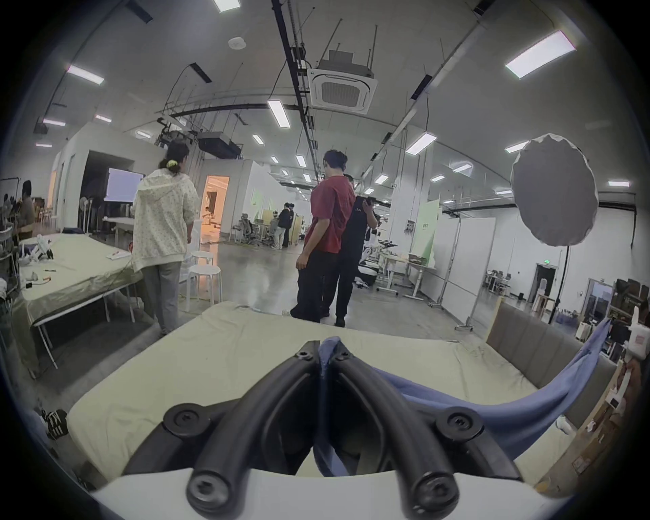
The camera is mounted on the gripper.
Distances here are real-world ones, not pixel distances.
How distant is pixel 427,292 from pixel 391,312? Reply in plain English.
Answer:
Straight-line distance, pixel 391,312 to pixel 427,292: 1.65 m.
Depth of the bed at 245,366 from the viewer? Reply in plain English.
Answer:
The distance from the camera to the bed at 245,366 is 0.63 m.
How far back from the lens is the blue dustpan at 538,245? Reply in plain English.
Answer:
The camera can't see the blue dustpan from here.
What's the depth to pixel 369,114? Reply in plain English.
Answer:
The camera depth at pixel 369,114 is 5.27 m.
